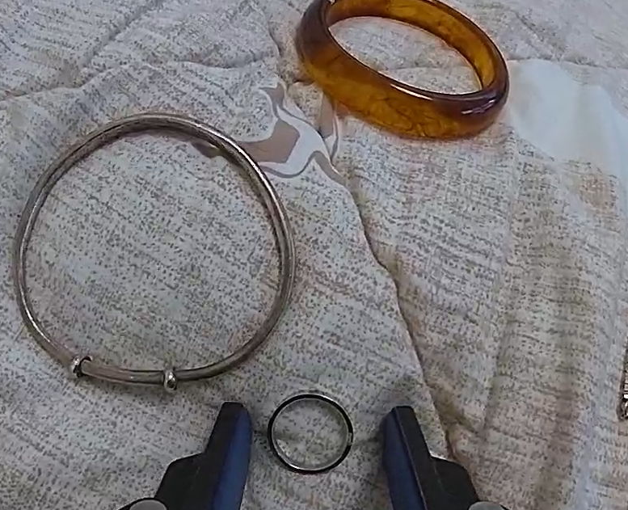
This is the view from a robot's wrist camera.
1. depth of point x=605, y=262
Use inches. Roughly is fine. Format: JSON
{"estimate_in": 5}
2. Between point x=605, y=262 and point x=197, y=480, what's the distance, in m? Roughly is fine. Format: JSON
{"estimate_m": 0.13}
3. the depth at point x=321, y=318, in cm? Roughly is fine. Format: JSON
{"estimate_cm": 11}
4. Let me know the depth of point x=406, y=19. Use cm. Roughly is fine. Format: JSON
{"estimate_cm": 18}
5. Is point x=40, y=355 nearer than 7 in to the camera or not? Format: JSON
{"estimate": true}
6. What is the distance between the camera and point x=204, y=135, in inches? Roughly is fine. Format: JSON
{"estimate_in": 5}
